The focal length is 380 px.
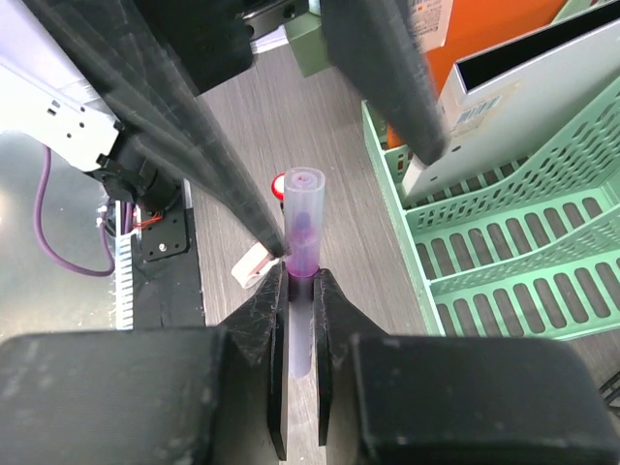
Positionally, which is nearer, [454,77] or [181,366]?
[181,366]

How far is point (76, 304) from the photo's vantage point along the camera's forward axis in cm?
54.6

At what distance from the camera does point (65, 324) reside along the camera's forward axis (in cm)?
53.8

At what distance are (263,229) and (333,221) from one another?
40.5 centimetres

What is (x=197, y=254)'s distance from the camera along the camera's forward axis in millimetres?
540

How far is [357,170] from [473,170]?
15.7 centimetres

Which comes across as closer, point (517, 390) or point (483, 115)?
point (517, 390)

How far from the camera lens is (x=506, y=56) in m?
0.208

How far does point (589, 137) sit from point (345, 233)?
28.0 cm

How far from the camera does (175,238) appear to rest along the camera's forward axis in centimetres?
54.6

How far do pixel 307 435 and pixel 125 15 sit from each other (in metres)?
0.441

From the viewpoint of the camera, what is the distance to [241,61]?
6.11 inches

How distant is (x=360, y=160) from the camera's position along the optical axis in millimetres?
543

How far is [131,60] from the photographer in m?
0.092

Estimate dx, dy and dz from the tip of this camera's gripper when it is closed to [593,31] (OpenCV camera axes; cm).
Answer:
(15.3, -12.5, 5.0)

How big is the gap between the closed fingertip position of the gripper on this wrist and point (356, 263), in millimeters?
346

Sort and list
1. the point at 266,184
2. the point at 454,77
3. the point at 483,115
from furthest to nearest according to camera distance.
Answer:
the point at 266,184
the point at 483,115
the point at 454,77

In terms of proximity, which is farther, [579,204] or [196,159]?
[579,204]

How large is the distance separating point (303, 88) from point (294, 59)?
0.069m

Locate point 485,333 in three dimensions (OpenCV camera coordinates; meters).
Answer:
(0.198, 0.115, 0.428)

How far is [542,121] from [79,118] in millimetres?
457

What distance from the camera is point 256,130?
1.965ft

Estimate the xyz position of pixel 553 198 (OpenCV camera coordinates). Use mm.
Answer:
(299, -42, 464)

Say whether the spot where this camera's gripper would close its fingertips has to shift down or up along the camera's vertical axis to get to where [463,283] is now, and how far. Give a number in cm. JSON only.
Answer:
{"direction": "down", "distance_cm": 3.8}

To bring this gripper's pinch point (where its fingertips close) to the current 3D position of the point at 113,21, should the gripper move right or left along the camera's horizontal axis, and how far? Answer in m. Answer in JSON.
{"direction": "left", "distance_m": 0.044}

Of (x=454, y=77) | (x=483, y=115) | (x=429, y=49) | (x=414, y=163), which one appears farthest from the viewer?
(x=414, y=163)

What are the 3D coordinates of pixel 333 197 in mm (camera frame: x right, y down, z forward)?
(31, -49, 531)
